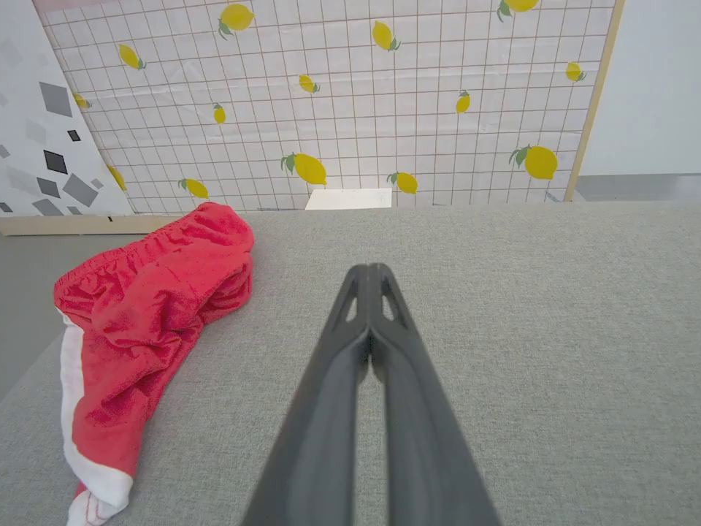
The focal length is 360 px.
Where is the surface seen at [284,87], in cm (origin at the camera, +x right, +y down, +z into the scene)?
(-15.5, -41.4, 81.8)

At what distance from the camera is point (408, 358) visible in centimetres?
7.1

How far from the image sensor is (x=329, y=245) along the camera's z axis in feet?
1.25

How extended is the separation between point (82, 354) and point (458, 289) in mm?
320

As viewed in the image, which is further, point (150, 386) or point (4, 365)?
point (4, 365)

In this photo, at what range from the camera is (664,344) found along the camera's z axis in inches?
9.55

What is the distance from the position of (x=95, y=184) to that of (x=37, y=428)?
1.02 metres

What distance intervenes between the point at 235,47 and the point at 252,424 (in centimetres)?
82.2

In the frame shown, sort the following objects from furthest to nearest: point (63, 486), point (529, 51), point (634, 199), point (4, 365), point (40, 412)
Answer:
point (634, 199)
point (4, 365)
point (529, 51)
point (40, 412)
point (63, 486)

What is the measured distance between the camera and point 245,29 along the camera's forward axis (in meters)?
0.75

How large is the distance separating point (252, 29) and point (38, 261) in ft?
3.23

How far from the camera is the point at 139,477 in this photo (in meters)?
0.22

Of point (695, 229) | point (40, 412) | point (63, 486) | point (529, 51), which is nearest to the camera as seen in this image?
point (63, 486)

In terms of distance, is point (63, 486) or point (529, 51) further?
point (529, 51)

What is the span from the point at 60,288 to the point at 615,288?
50.6 centimetres

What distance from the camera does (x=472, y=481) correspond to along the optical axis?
0.174 feet

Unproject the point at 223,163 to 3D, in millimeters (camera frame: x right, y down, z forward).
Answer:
(-346, -273, 958)

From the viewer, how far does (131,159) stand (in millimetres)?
981

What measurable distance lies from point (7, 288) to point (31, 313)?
0.20 metres

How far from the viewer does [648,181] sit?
3.461ft

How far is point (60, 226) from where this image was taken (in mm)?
1169

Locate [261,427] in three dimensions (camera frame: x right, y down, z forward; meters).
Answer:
(-0.057, 0.104, 0.229)

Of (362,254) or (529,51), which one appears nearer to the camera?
(362,254)
